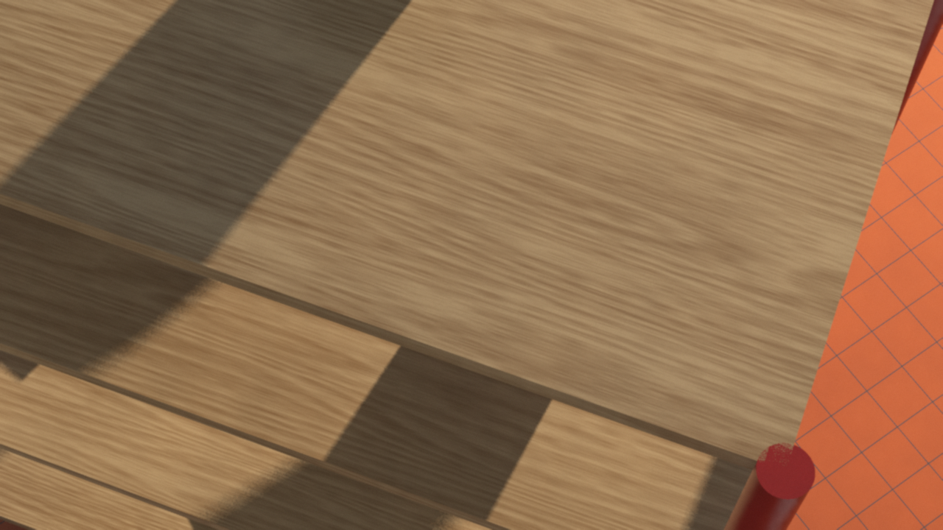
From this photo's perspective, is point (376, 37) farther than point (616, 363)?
Yes

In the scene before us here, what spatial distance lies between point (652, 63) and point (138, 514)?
62.5 cm

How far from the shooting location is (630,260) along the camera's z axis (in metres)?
0.701

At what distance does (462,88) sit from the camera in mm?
732

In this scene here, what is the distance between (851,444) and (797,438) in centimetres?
3.7

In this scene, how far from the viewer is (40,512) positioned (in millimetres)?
1229

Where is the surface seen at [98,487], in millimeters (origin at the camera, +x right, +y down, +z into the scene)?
(-252, 150, 1237)

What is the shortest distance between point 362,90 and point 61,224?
129 mm

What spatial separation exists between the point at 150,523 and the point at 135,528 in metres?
0.010

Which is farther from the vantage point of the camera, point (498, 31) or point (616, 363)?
point (498, 31)

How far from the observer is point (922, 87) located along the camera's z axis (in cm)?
139.7

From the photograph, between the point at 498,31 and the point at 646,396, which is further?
the point at 498,31

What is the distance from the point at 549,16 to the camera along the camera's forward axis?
748mm

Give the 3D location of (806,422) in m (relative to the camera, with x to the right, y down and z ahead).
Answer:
(0.233, 0.110, 1.279)

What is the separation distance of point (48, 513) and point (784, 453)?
69.4 centimetres

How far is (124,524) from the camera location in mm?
1227

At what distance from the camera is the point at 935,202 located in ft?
4.445

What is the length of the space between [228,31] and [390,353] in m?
0.206

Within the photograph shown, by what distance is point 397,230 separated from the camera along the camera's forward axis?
0.705 m

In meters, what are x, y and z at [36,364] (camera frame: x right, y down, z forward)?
(-0.255, 0.058, 1.076)

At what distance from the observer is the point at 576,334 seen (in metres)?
0.687
